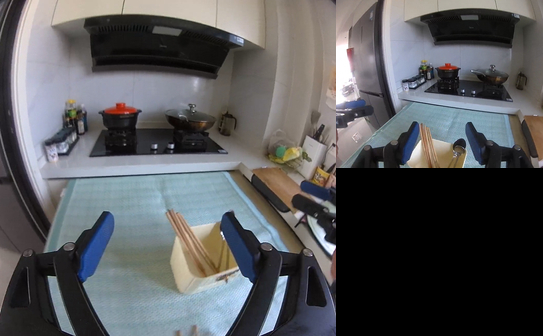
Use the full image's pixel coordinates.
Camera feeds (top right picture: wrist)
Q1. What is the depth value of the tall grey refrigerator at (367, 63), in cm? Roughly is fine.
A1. 88

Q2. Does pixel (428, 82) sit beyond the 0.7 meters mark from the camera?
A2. yes

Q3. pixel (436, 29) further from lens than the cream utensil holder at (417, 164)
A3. yes

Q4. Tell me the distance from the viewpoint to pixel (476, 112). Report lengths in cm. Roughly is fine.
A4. 62

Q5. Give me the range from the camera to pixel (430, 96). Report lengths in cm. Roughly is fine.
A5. 77

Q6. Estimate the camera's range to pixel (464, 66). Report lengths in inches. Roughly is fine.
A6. 45

